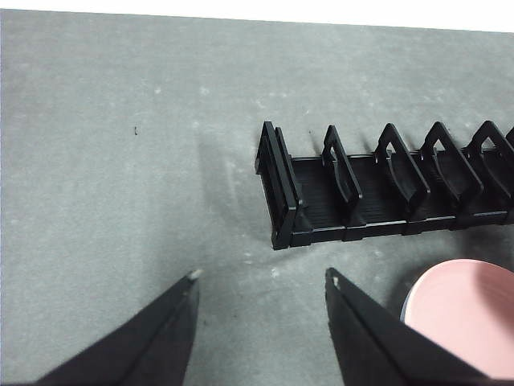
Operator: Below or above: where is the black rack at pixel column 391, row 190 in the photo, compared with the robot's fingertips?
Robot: Above.
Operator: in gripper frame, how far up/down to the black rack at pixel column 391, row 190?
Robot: 8.8 centimeters down.
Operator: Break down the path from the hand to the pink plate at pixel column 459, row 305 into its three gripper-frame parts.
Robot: 20.7 centimeters to the right / 17.6 centimeters down / 21.7 centimeters forward.
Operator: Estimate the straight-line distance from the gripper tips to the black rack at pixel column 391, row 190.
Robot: 37.7 centimeters.
